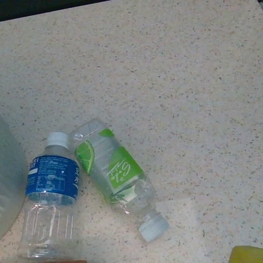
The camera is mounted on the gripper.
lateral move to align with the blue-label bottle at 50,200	Left 0.052 meters.
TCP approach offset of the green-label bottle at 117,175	0.193 meters.
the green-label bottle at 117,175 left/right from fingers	Right 0.023 meters.
